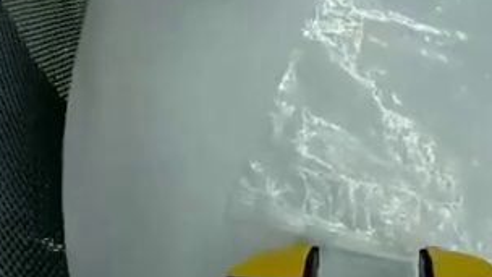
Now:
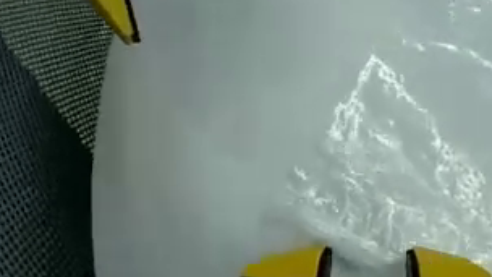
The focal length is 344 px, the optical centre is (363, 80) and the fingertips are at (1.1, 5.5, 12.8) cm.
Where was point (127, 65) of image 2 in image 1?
[106, 3]
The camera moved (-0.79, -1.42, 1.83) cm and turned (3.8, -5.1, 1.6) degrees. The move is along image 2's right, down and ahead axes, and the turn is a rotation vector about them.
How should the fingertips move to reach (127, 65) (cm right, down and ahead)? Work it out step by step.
In image 1: (106, 3)
Lens distortion: too large to triangulate
Depth by eye ≈ 16.5 cm
Right of the camera ≈ -13.7 cm
Down from the camera ≈ -0.9 cm
Offset = (right, down, depth) - fingertips = (-13.7, -0.9, 16.5) - (1.1, 5.5, 12.8) = (-14.8, -6.4, 3.7) cm
If I closed now, would that point be between the fingertips? no
